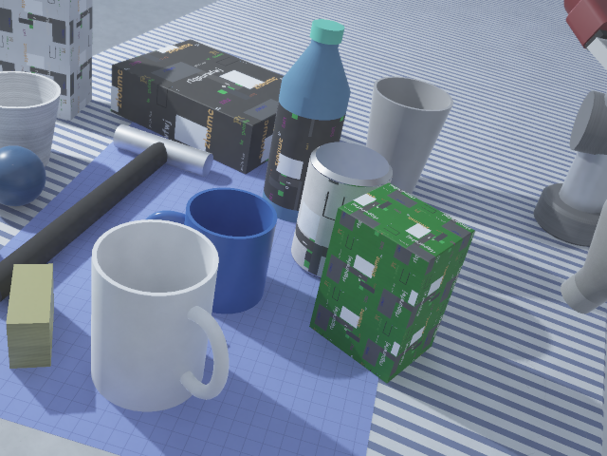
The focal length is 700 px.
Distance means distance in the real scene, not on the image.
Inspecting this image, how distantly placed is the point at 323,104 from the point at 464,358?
258 millimetres

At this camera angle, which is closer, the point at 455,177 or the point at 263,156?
the point at 263,156

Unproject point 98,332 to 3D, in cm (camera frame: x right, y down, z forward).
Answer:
(-13.8, 7.0, 46.3)

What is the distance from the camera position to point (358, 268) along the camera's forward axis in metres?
0.529

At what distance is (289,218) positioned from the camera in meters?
0.714

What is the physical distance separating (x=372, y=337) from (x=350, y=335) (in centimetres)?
2.2

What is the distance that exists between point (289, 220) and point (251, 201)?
0.390ft

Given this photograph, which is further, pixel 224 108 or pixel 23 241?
pixel 224 108

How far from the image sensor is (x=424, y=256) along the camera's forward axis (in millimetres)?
487

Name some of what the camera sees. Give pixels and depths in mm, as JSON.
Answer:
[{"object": "block", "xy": [30, 316], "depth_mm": 480}, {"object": "cup", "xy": [15, 121], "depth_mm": 658}, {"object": "mug", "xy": [233, 252], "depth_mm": 547}]

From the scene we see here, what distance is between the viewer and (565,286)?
553mm

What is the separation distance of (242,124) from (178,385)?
34.9 cm

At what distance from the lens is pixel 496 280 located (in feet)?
2.282

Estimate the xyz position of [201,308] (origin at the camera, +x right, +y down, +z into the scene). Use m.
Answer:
(-0.066, 0.052, 0.447)

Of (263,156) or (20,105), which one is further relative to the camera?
(263,156)

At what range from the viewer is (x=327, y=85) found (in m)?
0.641

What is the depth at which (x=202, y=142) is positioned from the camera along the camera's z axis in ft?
2.599

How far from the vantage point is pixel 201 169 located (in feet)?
2.444
